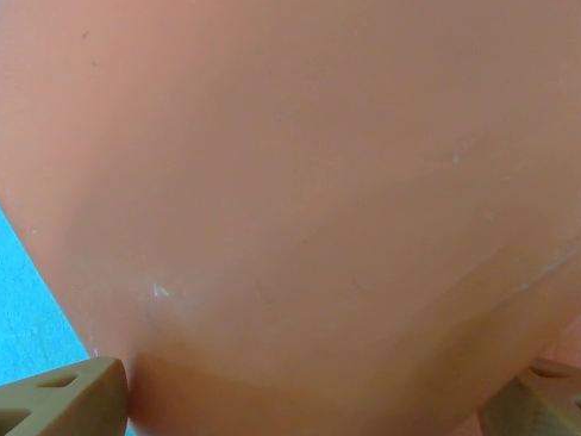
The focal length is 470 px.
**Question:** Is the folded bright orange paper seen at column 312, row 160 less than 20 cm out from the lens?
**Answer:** yes

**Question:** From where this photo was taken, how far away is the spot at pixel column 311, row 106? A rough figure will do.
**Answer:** 8 cm

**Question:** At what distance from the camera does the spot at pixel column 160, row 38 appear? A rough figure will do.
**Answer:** 9 cm

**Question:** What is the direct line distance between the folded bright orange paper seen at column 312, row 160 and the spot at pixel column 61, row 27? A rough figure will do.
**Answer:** 7 cm

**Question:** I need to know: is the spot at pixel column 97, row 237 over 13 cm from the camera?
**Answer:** no

